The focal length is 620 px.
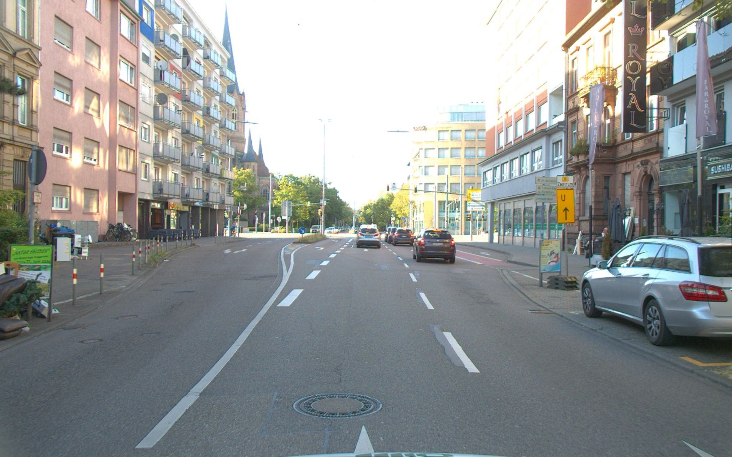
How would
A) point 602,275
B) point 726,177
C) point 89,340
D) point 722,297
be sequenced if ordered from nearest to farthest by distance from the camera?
point 722,297
point 89,340
point 602,275
point 726,177

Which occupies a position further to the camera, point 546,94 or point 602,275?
point 546,94

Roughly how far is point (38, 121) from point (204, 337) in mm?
26987

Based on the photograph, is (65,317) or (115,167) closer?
(65,317)

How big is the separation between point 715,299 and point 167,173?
49.6 meters

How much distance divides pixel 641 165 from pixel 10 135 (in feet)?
97.1

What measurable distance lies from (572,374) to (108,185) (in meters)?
38.7

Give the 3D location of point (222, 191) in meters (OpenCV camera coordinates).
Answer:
(-18.09, -3.81, 74.23)

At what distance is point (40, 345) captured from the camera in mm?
8662

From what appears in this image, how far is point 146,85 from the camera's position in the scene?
4650 cm

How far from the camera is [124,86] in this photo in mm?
41682

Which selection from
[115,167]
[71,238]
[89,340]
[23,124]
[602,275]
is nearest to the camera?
[89,340]

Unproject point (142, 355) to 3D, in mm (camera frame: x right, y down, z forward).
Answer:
(-2913, 1579, 7792)

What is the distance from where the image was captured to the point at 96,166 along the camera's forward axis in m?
38.2

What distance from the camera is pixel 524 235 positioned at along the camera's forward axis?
50.7 m

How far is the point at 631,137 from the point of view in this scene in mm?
30743

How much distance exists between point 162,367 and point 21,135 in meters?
27.0

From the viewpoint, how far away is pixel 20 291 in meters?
9.61

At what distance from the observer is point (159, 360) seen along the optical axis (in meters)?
7.43

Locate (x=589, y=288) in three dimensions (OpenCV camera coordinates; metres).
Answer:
(4.15, 1.16, 11.71)

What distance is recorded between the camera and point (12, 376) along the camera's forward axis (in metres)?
6.80

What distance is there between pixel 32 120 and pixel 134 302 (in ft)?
70.7

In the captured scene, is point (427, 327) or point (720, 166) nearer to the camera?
point (427, 327)
